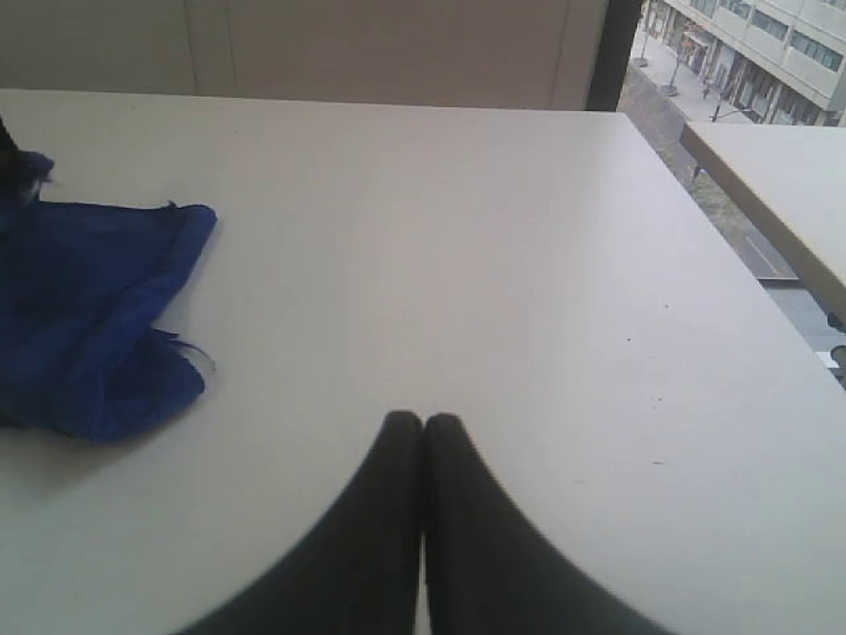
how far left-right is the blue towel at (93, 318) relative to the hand To be in line with the blue towel at (93, 318), the fingertips should slide 18.5 cm left.
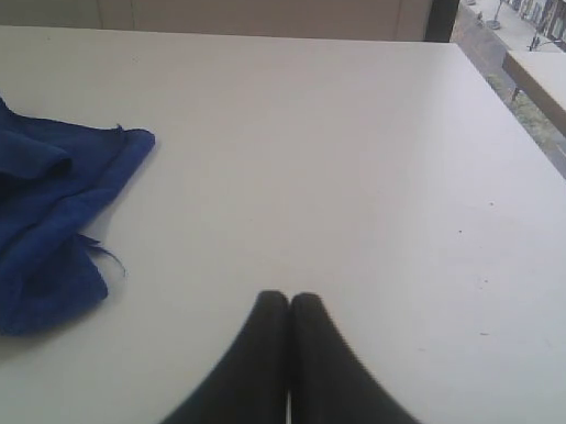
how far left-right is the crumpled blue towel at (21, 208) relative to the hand To be in line with the crumpled blue towel at (21, 208), the fingertips should slide 18.3 cm left.
